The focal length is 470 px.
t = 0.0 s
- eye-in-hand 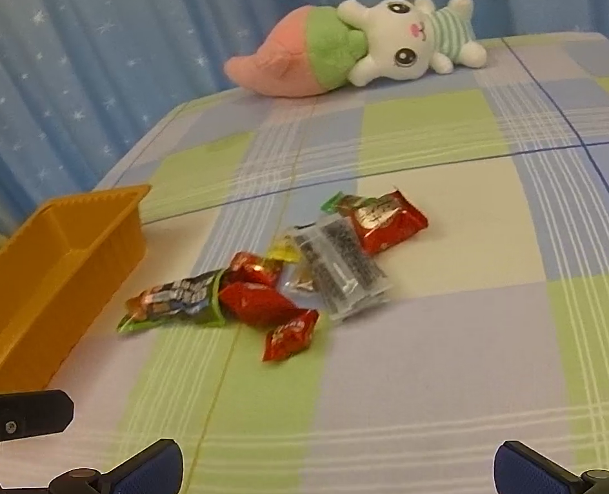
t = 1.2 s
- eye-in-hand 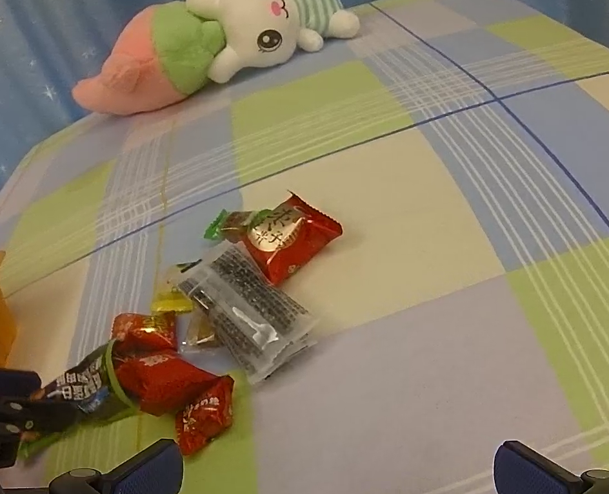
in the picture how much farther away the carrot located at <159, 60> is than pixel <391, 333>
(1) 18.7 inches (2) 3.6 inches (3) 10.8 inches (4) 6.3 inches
3
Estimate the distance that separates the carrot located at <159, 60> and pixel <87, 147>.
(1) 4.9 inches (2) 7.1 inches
2
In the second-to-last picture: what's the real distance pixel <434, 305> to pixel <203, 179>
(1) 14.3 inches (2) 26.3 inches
1
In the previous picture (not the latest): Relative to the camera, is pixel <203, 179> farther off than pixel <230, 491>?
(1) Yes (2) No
1
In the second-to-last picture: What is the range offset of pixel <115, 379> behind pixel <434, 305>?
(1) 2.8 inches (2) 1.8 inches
2
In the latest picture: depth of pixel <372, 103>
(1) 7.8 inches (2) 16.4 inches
2
